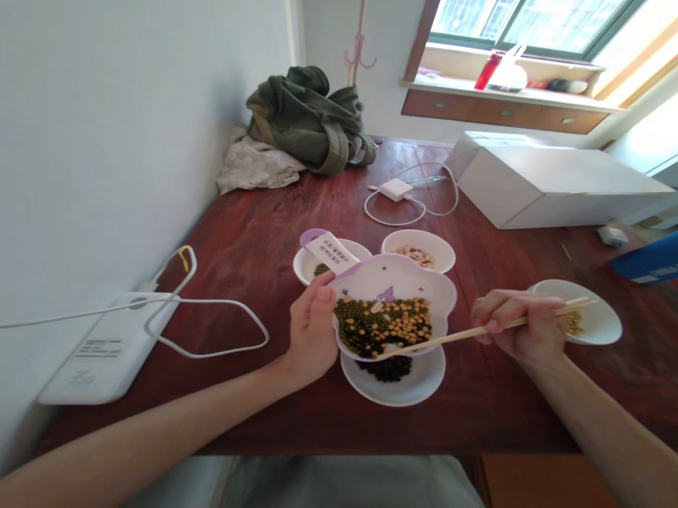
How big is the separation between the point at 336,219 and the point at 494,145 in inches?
17.58

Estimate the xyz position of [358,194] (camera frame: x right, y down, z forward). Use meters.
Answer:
(0.048, -0.189, 0.529)

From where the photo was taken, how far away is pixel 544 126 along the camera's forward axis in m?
1.535

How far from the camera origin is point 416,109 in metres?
1.484

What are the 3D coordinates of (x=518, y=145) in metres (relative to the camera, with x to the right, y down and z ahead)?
(0.432, -0.347, 0.503)

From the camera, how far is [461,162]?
544 millimetres

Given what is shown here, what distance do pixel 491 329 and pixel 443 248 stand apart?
0.205 m

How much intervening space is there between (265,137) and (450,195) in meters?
0.482

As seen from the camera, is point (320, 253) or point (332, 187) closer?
point (320, 253)

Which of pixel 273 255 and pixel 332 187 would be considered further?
pixel 332 187

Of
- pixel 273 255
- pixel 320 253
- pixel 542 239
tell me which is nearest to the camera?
pixel 320 253

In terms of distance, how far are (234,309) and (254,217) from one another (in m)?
0.240

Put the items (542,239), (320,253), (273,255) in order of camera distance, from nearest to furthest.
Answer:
(320,253) → (273,255) → (542,239)

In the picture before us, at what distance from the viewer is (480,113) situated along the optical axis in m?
1.458

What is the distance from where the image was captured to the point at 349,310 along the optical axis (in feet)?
0.836

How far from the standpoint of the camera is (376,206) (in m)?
0.508

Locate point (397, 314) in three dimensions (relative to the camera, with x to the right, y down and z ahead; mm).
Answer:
(69, 94, 262)

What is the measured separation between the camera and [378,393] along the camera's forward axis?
23.7 cm

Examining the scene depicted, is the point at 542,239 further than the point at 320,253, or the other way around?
the point at 542,239

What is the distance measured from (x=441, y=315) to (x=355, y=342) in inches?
3.98

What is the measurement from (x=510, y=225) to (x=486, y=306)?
1.200ft

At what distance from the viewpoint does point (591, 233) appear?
0.497 m

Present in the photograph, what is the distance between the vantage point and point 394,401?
0.225 m
